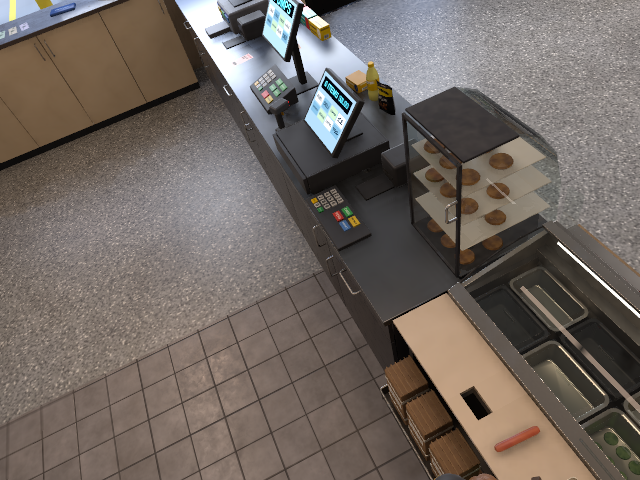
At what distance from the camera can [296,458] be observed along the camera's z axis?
2.472 m

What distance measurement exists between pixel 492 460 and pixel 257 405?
4.983 ft

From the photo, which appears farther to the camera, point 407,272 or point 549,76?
point 549,76

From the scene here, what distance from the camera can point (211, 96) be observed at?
488.7cm

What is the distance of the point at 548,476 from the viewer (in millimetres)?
1408

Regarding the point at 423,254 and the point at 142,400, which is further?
the point at 142,400

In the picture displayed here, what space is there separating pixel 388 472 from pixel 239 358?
105.9 centimetres

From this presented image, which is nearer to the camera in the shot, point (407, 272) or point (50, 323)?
point (407, 272)

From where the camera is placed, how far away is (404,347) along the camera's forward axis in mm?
2083

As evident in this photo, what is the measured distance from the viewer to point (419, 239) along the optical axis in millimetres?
2092

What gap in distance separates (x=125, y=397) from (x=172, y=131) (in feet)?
8.565

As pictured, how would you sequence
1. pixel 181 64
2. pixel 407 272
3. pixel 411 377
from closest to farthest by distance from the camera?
1. pixel 411 377
2. pixel 407 272
3. pixel 181 64

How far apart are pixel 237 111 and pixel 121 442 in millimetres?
2360

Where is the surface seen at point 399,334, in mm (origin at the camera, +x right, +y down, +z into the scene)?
(321, 382, 1990)

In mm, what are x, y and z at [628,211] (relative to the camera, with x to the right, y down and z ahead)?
(1900, -176, 3036)

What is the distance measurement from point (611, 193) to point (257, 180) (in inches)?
97.98

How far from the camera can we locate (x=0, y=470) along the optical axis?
274.5 cm

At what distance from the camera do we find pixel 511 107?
12.747ft

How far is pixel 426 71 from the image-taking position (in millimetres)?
4435

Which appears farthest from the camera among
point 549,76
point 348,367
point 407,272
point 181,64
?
point 181,64

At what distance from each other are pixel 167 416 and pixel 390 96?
213.7 cm

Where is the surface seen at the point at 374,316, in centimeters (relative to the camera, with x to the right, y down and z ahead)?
(23.2, 32.6, 210.2)

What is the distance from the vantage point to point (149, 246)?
12.055 feet
